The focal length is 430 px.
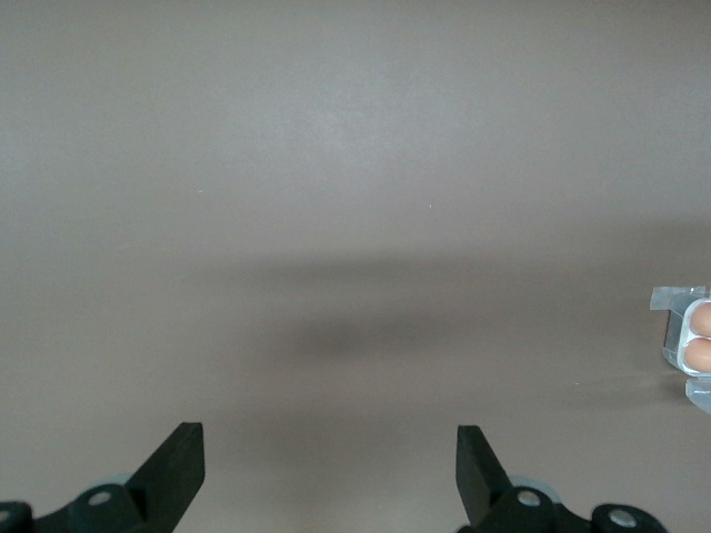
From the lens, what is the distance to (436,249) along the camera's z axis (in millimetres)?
532

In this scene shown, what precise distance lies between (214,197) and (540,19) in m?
0.427

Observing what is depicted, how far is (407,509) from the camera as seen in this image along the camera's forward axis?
60.1 cm

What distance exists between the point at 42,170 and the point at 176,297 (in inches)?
8.42

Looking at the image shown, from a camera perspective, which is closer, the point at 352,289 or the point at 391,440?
the point at 352,289

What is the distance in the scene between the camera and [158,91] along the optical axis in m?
0.492

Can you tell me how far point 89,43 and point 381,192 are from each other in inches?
14.60

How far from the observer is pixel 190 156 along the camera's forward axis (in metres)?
0.507

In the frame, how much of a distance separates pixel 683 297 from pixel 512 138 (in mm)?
297

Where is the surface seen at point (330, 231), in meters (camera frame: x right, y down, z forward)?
(-0.035, -0.049, 0.526)

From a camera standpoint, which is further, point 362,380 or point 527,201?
point 362,380

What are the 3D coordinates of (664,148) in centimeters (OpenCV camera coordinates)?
(36.6, -14.8, 51.1)

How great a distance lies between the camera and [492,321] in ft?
1.806

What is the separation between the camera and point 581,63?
0.492 m

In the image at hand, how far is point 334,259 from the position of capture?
1.747ft

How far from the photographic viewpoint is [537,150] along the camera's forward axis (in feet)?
1.674

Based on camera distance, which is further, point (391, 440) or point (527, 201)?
point (391, 440)
